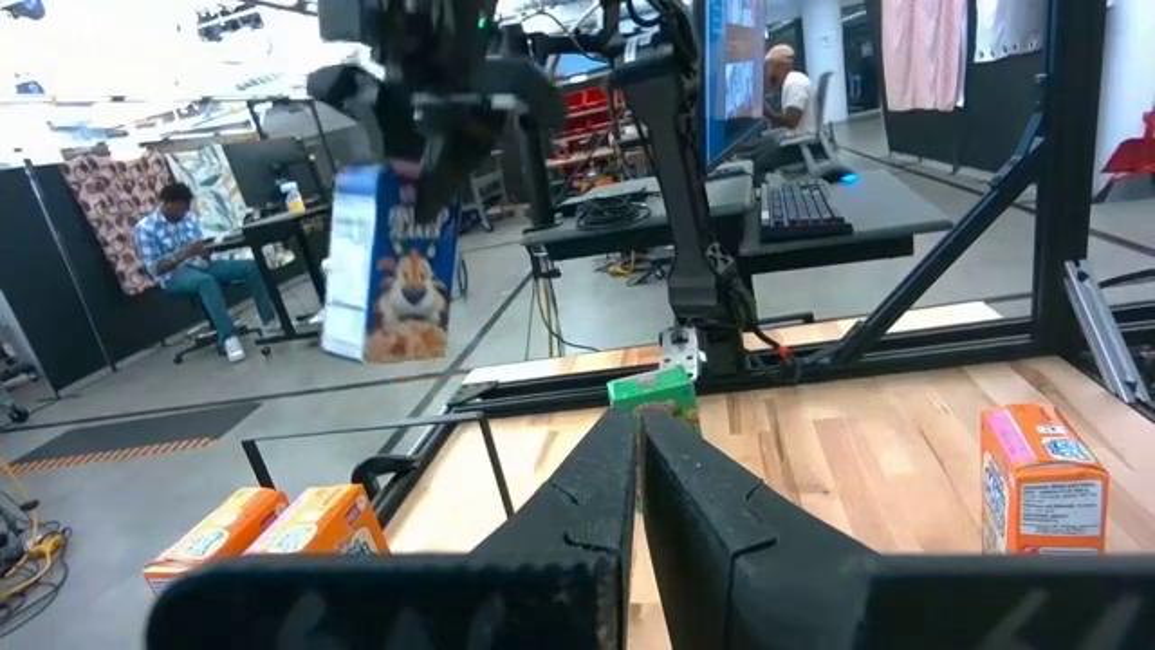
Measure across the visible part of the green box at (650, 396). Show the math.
True size ≈ 7.6 cm
Opposite edges: (609, 396), (695, 396)
Apparent size = 695 − 609 = 86 px
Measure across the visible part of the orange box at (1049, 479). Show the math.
True size ≈ 6.9 cm
Opposite edges: (982, 479), (1108, 479)
Apparent size = 1108 − 982 = 126 px
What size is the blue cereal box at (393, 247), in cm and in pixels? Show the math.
True size ≈ 12.3 cm
Opposite edges: (383, 361), (401, 165)
Apparent size = √((401 − 383)² + (361 − 165)²) = 197 px
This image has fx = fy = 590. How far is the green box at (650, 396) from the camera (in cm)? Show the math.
Depth = focal length × true size / apparent size = 590 × 7.6 / 86 = 52.1 cm
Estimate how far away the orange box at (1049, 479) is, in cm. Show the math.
Depth = focal length × true size / apparent size = 590 × 6.9 / 126 = 32.3 cm
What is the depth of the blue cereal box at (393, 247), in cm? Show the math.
Depth = focal length × true size / apparent size = 590 × 12.3 / 197 = 36.8 cm
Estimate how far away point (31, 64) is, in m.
4.451
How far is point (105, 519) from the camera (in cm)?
251.6
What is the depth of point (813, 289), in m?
3.048
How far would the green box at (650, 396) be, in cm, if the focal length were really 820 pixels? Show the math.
Depth = focal length × true size / apparent size = 820 × 7.6 / 86 = 72.5 cm
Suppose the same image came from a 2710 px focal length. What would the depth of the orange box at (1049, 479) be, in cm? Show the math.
Depth = focal length × true size / apparent size = 2710 × 6.9 / 126 = 148.4 cm
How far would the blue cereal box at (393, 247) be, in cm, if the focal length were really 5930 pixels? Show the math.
Depth = focal length × true size / apparent size = 5930 × 12.3 / 197 = 370.2 cm
